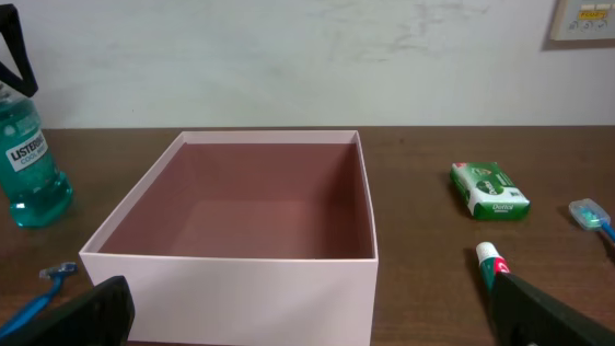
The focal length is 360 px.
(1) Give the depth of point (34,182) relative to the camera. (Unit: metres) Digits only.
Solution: 0.387
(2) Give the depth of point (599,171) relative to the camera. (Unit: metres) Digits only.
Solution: 0.479
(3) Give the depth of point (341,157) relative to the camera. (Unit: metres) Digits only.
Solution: 0.390
